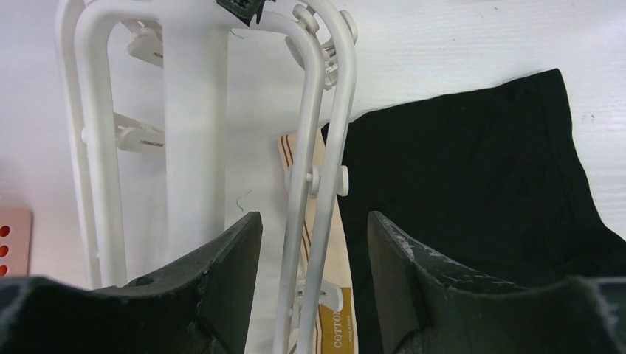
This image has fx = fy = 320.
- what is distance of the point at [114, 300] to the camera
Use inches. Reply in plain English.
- Around 1.6 inches.
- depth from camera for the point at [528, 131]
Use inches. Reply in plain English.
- 8.9 inches from the camera.
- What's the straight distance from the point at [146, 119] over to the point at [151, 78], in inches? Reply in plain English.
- Roughly 1.3 inches in a straight line.
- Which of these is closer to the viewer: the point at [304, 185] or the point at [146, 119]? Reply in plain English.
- The nearer one is the point at [304, 185].
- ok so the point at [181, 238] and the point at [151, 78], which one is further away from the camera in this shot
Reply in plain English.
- It would be the point at [151, 78].
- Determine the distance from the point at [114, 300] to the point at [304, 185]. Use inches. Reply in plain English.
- roughly 3.1 inches
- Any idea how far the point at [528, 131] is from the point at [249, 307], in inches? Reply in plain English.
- Estimated: 8.8 inches.
